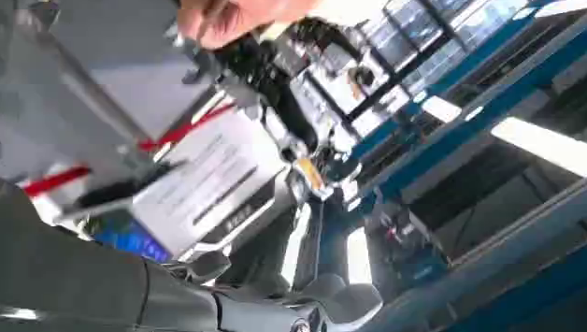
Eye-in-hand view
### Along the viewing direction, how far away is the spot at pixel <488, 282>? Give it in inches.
Its depth is about 97.0 inches.

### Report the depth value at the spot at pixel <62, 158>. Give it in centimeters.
That's 142.7 centimeters.

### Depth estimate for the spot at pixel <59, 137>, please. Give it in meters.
That's 1.430 meters.

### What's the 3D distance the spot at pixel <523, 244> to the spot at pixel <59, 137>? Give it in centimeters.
I get 243.6 centimeters.

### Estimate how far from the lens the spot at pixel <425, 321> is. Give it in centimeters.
Close to 260.4 centimeters.

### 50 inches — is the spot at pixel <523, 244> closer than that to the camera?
No

